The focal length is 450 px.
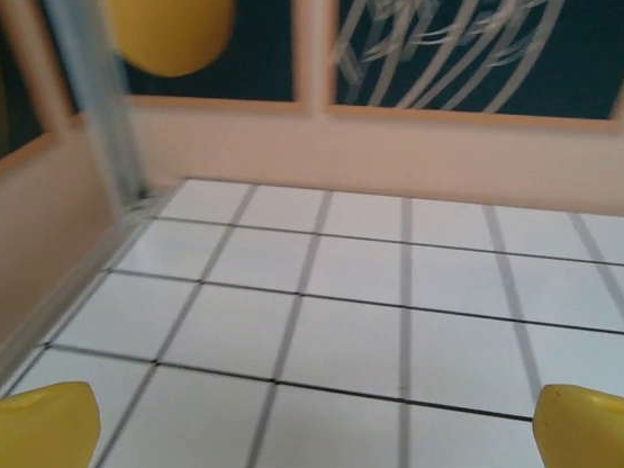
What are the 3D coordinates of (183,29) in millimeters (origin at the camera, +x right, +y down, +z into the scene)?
(-144, -229, 500)

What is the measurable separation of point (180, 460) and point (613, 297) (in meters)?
0.406

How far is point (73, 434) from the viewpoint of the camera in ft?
0.277

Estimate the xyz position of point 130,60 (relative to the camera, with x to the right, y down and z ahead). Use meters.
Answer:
(-0.216, -0.207, 0.529)

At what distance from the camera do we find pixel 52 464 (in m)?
0.078

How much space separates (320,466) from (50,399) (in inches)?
9.79

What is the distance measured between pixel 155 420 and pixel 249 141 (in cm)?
35.7

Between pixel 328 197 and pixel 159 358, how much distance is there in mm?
296

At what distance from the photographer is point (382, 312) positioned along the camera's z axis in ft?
1.326

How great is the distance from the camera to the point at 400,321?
1.296ft

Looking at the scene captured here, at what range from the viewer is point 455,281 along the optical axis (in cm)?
43.8

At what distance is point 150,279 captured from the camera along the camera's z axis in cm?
44.1

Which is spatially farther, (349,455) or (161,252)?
(161,252)

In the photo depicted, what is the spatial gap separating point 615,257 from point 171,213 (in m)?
0.501

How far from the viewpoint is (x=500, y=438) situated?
304 millimetres

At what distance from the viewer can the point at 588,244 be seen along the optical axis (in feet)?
1.594

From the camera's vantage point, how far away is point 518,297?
1.377ft

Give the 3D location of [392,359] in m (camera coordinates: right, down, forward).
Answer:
(0.066, 0.102, 0.360)

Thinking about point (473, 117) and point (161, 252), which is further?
point (473, 117)

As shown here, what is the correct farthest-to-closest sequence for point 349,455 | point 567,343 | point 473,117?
point 473,117 → point 567,343 → point 349,455

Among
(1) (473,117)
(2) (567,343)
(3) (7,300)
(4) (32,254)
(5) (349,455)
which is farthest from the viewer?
(1) (473,117)

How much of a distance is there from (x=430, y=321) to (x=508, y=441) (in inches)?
4.63

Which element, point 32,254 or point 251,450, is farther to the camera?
point 32,254
